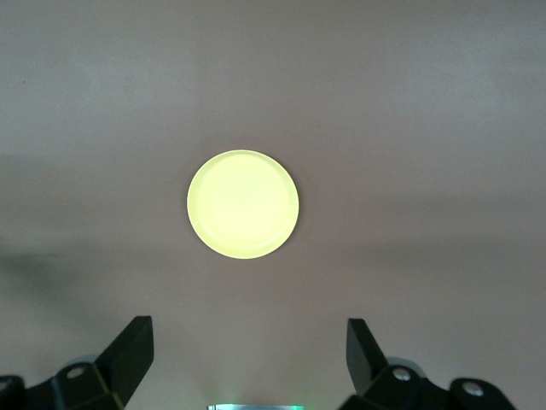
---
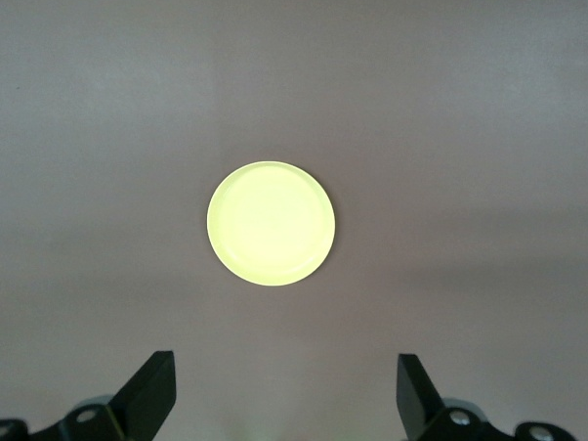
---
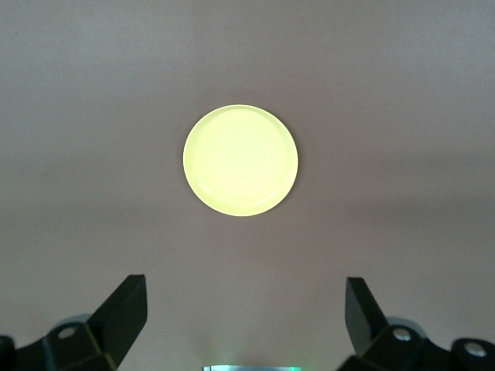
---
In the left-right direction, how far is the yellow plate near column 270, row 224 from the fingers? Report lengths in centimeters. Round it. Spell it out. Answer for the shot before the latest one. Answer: Left: five centimetres
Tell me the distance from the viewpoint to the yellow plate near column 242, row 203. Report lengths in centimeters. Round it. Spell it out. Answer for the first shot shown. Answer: Fifty-six centimetres
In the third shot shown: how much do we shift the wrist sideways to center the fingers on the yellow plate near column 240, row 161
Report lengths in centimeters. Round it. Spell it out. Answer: Left: four centimetres
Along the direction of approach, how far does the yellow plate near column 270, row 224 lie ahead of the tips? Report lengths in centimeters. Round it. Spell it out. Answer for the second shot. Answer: Forty centimetres
